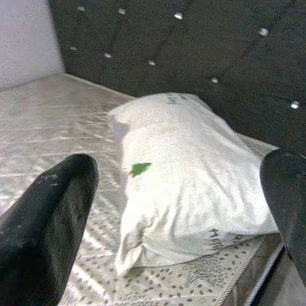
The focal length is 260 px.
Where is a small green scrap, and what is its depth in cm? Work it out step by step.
Pixel: (141, 168)
Edges: (130, 172), (151, 163)
Apparent size = √((151 - 130)² + (172 - 163)²) = 23 px
Physical size ≈ 4.9 cm
Depth = focal length · physical size / apparent size = 260 · 4.9 / 23 = 55.4 cm
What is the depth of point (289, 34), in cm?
67.6
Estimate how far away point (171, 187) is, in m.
0.49
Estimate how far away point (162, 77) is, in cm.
100.8
